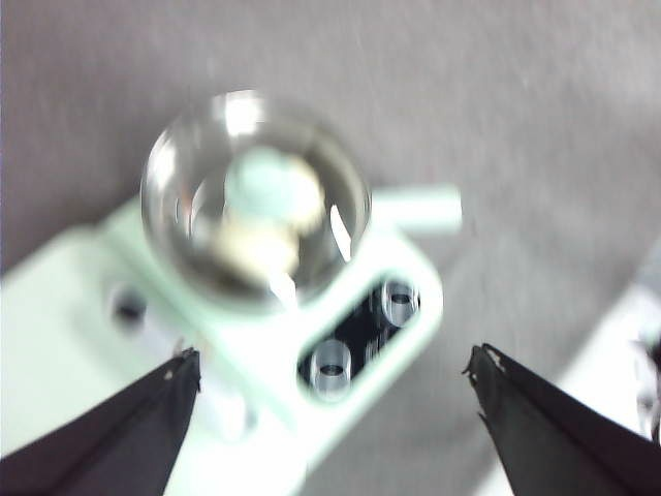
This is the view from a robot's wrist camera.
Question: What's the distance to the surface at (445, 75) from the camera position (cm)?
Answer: Roughly 56.3 cm.

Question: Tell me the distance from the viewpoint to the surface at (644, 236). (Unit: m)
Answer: I'd estimate 0.552 m.

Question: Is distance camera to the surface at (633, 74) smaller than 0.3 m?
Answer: No

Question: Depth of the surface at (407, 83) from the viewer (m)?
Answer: I'd say 0.550 m.

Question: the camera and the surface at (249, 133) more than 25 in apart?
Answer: No

